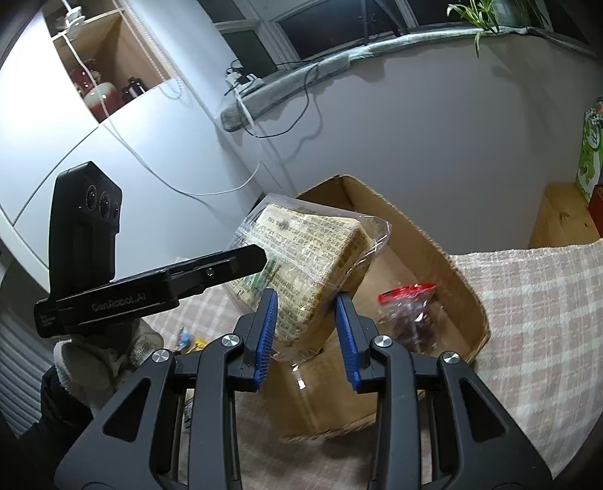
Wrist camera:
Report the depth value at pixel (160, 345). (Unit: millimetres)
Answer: Close to 134 millimetres.
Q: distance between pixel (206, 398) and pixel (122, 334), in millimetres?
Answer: roughly 119 millimetres
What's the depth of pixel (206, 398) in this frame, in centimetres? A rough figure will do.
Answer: Close to 5 centimetres.
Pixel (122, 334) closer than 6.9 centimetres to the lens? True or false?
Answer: False.
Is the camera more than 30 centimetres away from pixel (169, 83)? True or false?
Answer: True.
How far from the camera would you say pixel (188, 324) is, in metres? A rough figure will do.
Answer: Approximately 0.34 metres.
